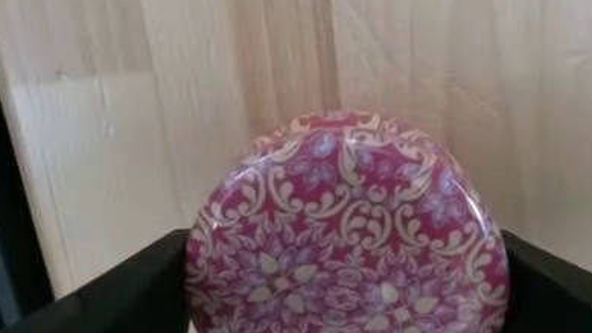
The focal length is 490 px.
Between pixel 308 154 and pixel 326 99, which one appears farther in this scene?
pixel 326 99

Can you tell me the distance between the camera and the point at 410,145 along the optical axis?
0.272 feet

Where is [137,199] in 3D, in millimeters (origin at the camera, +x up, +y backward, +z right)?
(-9, -136, -44)

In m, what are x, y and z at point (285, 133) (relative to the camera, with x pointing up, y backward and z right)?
(0.006, -0.089, -0.002)

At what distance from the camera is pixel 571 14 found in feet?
0.348

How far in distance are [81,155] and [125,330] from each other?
0.079 meters

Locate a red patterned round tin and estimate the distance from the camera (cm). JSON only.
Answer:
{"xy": [347, 268], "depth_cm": 8.8}

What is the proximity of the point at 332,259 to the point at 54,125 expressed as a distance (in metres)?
0.090

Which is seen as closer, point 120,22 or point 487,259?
point 487,259

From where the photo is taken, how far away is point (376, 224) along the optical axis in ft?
0.279

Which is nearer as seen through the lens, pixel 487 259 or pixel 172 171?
pixel 487 259

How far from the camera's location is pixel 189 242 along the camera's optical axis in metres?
0.091

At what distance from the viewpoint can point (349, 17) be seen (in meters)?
0.113

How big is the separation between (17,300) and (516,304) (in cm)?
13.7

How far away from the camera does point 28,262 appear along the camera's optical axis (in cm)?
14.7

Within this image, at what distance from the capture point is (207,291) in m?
0.092

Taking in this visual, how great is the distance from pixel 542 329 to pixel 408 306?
0.072ft

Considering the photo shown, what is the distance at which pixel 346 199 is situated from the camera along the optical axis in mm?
84
